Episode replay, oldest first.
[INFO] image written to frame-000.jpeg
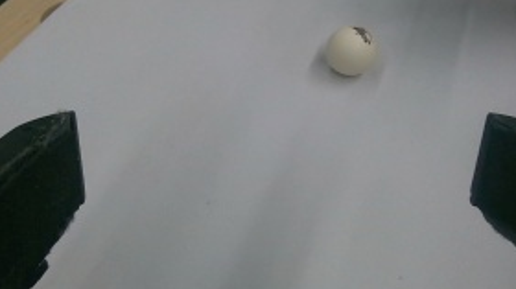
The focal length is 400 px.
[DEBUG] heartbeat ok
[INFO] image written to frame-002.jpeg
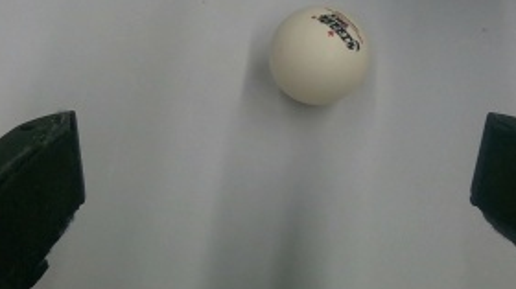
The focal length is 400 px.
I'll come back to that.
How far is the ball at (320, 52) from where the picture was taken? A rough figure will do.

15 centimeters.

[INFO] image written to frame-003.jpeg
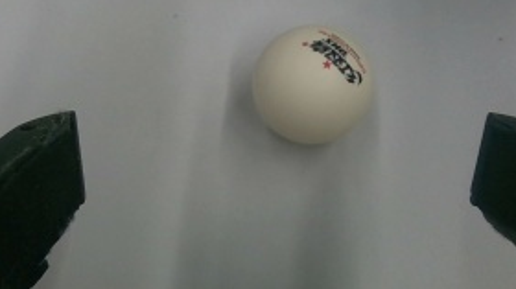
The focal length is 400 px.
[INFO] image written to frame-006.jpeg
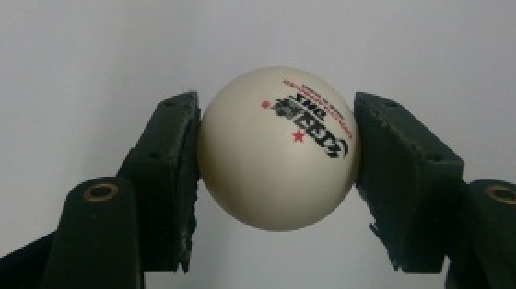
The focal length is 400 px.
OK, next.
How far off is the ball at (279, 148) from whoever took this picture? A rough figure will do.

7 centimeters.

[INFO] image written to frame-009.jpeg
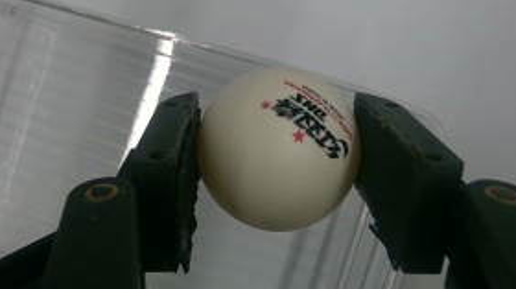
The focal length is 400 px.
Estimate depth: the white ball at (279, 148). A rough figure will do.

7 centimeters.

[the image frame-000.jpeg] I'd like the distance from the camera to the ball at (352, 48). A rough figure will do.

31 centimeters.

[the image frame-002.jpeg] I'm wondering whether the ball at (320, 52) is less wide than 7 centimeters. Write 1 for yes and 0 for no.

1

